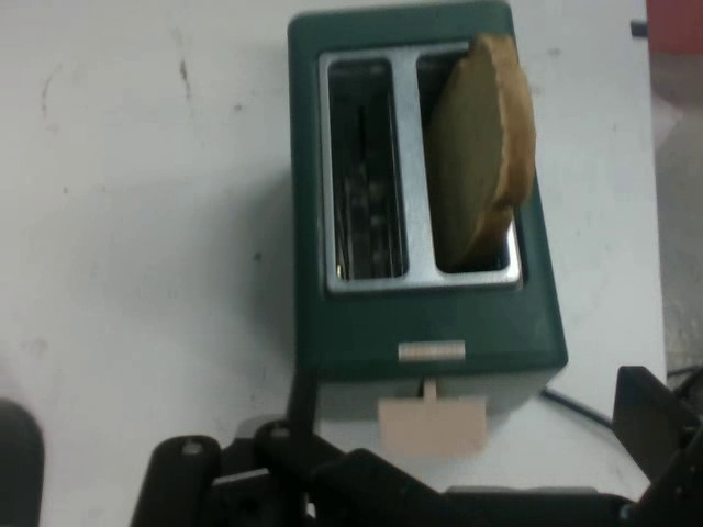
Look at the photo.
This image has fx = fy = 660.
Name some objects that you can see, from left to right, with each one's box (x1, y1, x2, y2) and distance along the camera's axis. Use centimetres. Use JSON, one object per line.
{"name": "green toaster", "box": [289, 2, 568, 395], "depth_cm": 31.2}
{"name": "bread slice", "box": [425, 34, 536, 272], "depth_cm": 31.5}

